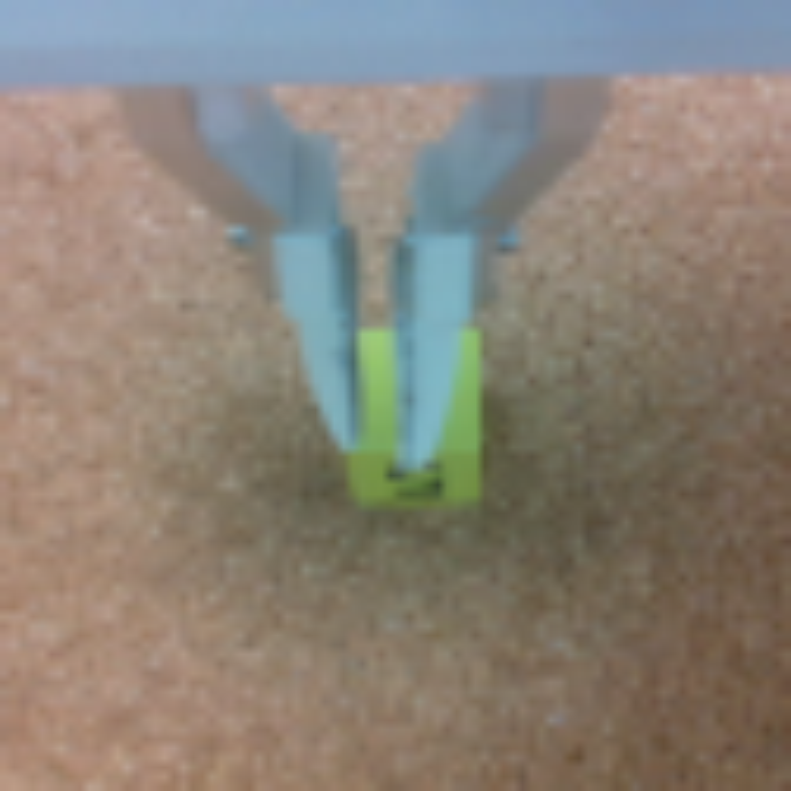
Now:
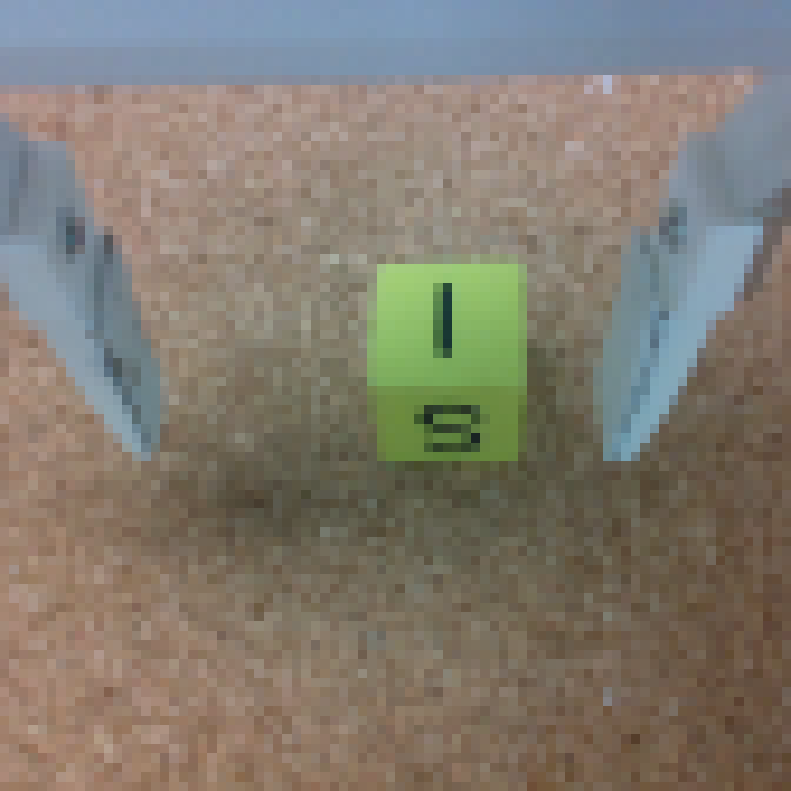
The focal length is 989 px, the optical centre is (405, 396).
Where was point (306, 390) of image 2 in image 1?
[288, 437]
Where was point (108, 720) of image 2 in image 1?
[124, 739]
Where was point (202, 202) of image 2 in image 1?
[188, 248]
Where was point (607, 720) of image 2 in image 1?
[553, 739]
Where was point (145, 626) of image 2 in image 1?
[153, 655]
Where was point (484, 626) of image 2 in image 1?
[448, 654]
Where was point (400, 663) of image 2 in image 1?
[375, 689]
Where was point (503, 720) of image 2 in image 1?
[465, 739]
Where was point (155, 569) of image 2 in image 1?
[157, 605]
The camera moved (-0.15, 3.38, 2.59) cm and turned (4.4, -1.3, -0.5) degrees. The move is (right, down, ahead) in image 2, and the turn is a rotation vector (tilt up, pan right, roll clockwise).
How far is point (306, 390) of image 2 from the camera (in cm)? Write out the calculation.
Match in image 1: (288, 437)
Lens distortion: small
With the camera's turn undone = (288, 437) rotated by (-4.4, 1.3, 0.5) degrees = (309, 512)
Parallax in y = 512 − 390 = 122 px
Pixels from centre = 512 − 396 = 116 px
Depth = (focal length × move down − pixels from centre × move ahead) / parallax = (989 × 3.38 − 116 × 2.59) / 122 = (3342.82 − 300.44) / 122 = 3042.38 / 122 = 24.9 cm
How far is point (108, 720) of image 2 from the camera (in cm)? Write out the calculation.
Match in image 1: (124, 739)
Lens distortion: small
With the camera's turn undone = (124, 739) rotated by (-4.4, 1.3, 0.5) degrees = (137, 822)
Parallax in y = 822 − 720 = 102 px
Pixels from centre = 822 − 396 = 426 px
Depth = (focal length × move down − pixels from centre × move ahead) / parallax = (989 × 3.38 − 426 × 2.59) / 102 = (3342.82 − 1103.34) / 102 = 2239.48 / 102 = 22.0 cm
